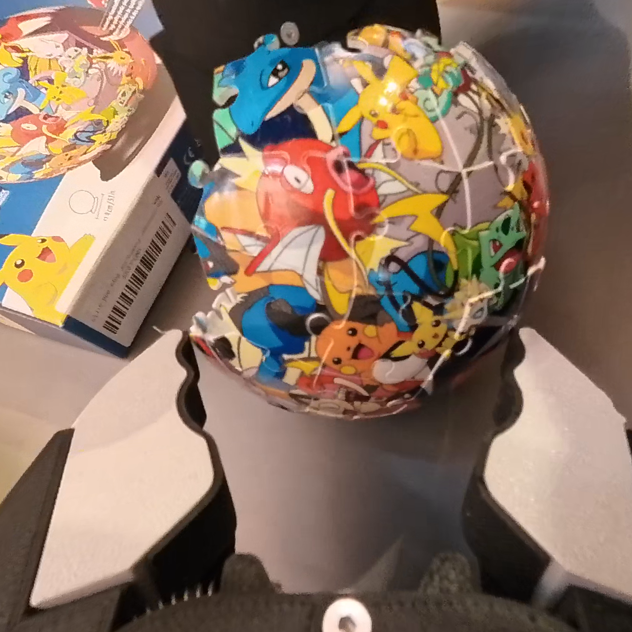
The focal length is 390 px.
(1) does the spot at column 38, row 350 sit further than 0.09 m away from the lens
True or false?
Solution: True
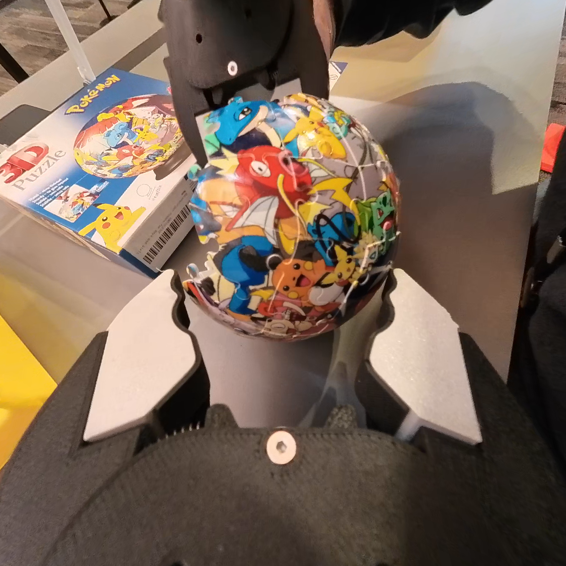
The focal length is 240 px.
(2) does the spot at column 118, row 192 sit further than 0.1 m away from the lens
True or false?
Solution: True
